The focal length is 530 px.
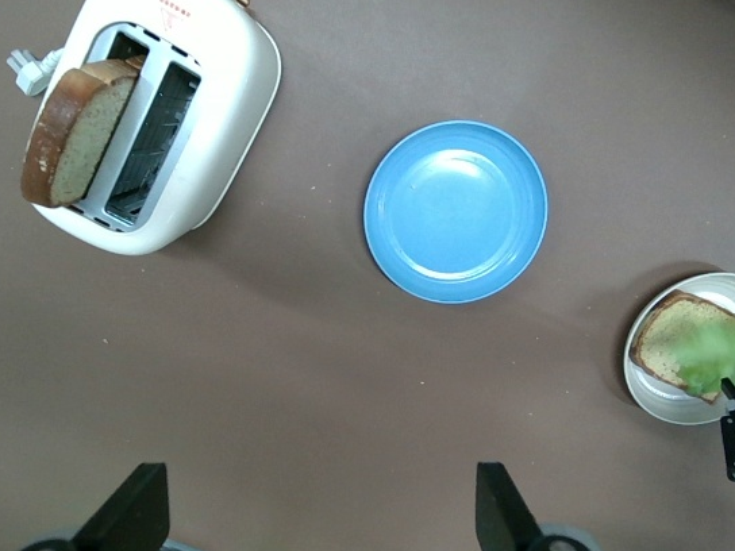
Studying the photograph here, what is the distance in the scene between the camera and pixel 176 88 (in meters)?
0.42

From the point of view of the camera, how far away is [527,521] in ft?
0.39

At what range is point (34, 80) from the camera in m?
0.50

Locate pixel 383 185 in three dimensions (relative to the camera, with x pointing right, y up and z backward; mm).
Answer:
(16, 96, -562)

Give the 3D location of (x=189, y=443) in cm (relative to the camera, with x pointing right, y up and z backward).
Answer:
(-22.4, -21.2, -65.2)

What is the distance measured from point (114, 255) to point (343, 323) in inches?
10.66

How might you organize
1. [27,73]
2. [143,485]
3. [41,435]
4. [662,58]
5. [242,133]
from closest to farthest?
[143,485], [242,133], [27,73], [662,58], [41,435]

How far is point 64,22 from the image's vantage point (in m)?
0.51

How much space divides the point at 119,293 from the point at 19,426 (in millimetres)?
224

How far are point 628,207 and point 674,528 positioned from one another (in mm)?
472

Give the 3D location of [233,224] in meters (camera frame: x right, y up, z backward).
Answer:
(-0.149, 0.056, -0.578)

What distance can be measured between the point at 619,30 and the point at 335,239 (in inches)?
14.55

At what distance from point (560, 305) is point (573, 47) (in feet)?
0.94

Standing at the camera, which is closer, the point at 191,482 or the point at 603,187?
the point at 603,187

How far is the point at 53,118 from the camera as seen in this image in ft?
1.03

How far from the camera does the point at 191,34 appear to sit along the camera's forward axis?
0.37 metres

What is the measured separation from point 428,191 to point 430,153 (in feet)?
0.13

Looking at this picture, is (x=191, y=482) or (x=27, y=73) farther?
(x=191, y=482)

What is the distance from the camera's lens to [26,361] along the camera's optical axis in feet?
2.00

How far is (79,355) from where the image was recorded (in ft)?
2.00

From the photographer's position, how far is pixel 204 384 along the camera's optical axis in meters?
0.63

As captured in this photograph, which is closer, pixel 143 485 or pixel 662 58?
pixel 143 485

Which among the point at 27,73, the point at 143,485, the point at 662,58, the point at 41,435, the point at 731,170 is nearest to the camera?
the point at 143,485
